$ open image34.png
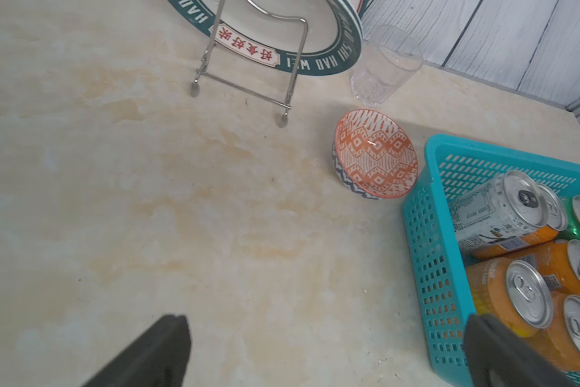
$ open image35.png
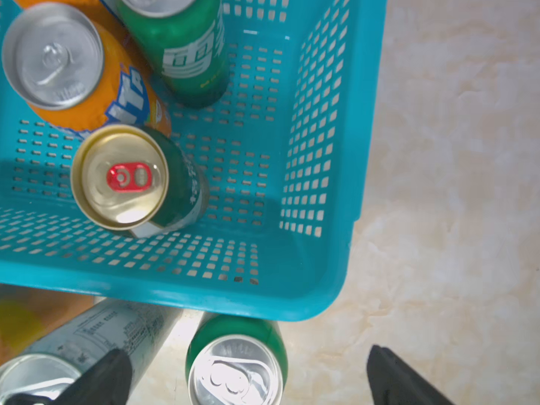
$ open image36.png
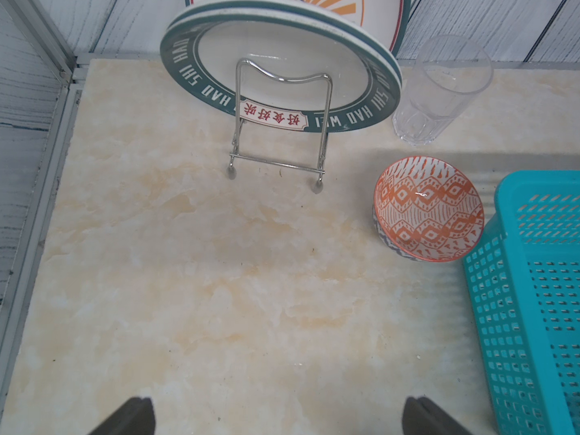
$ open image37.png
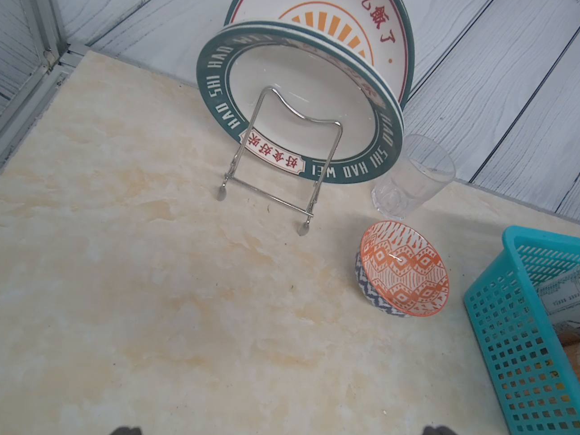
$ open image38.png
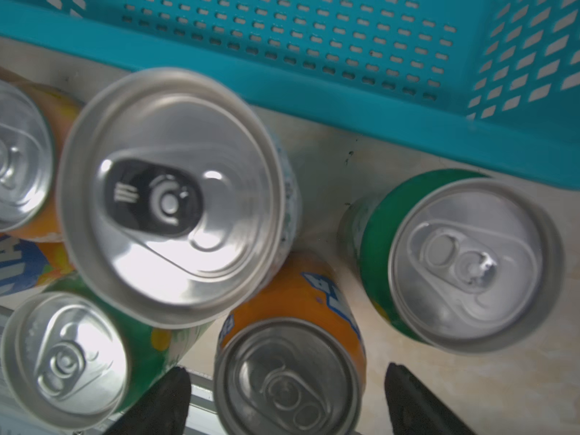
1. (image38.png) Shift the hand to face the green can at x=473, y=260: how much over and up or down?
Right: 5.9 cm, up: 4.4 cm
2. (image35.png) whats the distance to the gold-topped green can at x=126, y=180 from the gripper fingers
10.3 cm
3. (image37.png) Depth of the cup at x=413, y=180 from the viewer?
38.6 cm
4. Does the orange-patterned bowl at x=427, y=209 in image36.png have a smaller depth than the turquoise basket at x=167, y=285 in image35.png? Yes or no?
No
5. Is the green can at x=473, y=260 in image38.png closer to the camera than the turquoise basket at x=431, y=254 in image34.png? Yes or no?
Yes
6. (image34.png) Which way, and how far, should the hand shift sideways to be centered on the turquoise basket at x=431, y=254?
Right: 12.3 cm
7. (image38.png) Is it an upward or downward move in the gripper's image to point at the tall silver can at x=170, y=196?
Up
